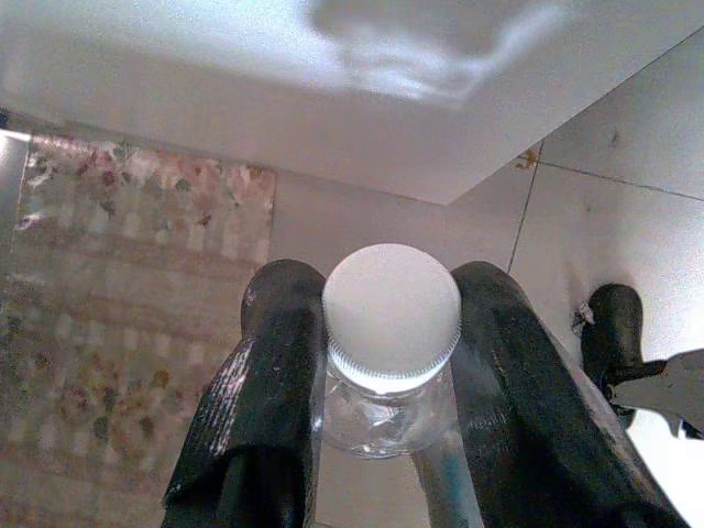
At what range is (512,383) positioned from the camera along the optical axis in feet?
0.21

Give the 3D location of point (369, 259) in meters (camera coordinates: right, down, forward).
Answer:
(0.003, -0.001, 0.090)

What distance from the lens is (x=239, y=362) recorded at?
0.216 feet

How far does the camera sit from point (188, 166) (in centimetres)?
64.3

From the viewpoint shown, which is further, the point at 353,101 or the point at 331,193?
the point at 331,193

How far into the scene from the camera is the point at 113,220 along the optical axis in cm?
65.7

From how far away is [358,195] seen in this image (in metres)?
0.63

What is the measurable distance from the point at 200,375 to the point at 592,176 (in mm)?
622

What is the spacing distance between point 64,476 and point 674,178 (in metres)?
0.99

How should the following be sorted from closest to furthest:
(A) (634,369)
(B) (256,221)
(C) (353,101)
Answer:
(C) (353,101)
(A) (634,369)
(B) (256,221)

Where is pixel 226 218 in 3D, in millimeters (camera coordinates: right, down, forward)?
(-186, -63, 643)

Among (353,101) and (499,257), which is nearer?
(353,101)

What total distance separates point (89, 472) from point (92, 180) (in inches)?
17.46

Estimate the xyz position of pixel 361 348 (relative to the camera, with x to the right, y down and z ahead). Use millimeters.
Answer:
(1, 16, 82)

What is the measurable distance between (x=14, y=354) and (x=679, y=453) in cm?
98.1

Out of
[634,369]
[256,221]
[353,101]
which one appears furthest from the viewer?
[256,221]

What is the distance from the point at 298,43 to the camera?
0.613 feet

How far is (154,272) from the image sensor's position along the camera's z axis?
2.153ft

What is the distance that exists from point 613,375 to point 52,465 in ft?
2.69

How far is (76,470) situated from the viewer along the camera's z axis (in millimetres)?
679

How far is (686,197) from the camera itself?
0.59 metres

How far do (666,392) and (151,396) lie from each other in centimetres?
67.3
